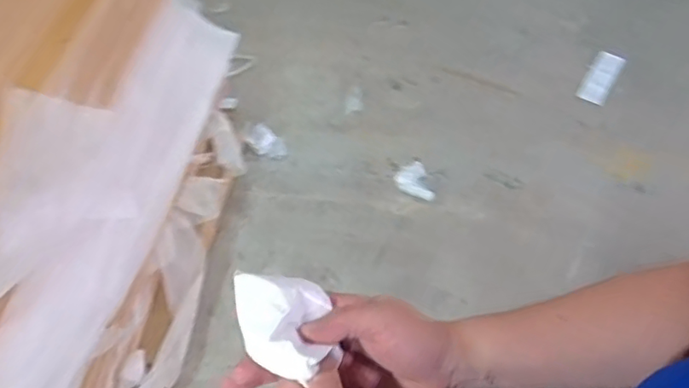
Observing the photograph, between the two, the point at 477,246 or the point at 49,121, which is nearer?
the point at 49,121

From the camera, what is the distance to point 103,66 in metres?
1.165

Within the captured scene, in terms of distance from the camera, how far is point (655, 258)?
140.0 cm

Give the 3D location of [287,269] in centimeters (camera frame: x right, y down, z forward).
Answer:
(-14.7, 20.3, 157.0)

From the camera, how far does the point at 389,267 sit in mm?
1472

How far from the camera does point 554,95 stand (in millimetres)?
1638

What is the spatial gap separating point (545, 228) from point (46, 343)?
112.3 cm

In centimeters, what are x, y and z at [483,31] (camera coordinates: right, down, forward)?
(46.0, -53.5, 180.6)

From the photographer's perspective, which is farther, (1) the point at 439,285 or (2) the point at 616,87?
(2) the point at 616,87

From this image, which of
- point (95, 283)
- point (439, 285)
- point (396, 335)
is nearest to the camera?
point (396, 335)

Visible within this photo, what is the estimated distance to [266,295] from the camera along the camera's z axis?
34.6 centimetres

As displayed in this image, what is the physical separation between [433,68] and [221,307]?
3.105 feet

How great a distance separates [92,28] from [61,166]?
280 millimetres

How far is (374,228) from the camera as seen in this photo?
5.196ft

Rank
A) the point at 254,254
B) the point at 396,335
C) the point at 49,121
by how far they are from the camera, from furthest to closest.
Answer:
1. the point at 254,254
2. the point at 49,121
3. the point at 396,335

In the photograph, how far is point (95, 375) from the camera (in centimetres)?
126.5

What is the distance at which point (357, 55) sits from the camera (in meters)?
1.834

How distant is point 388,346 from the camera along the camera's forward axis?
361 millimetres

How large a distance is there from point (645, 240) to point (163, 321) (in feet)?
4.053

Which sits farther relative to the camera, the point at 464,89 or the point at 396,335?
the point at 464,89

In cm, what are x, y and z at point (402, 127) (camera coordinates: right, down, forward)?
(17.8, -20.1, 168.8)

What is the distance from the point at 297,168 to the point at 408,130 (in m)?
0.349

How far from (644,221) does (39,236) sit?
54.51 inches
